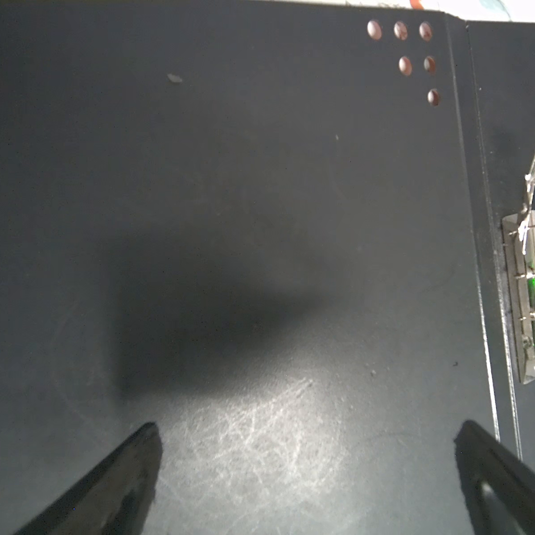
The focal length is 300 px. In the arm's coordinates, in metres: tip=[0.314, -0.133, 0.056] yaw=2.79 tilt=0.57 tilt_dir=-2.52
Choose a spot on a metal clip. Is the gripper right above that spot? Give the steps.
Metal clip: pixel (526, 272)
Where the gripper would land: (270, 383)
Offset right in the image ≈ 0.164 m
Offset up in the image ≈ 0.046 m
Image right, in the arm's axes = (cos(yaw), sin(yaw)) = (cos(2.79), sin(2.79)) = (-0.939, 0.344)
Image up, in the arm's axes = (-sin(yaw), cos(yaw)) = (-0.344, -0.939)
Move = offset right × image right + offset up × image up = 0.164 × (-0.939, 0.344) + 0.046 × (-0.344, -0.939) = (-0.170, 0.013) m
Goal = tip + move = (0.314, -0.133) + (-0.170, 0.013) = (0.144, -0.120) m
Distance to move = √((-0.170)² + 0.013²) = 0.170 m
Lined up (within 0.02 m)? 0.170 ≥ 0.02, so no
